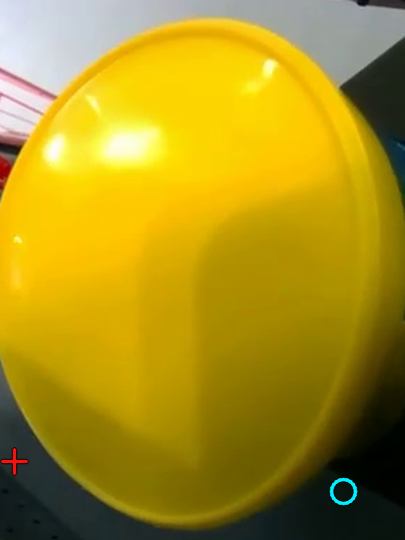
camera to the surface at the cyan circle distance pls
9.6 inches.

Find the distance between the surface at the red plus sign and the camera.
16.7 inches.

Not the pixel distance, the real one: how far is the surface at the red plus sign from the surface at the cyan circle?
12.6 inches.

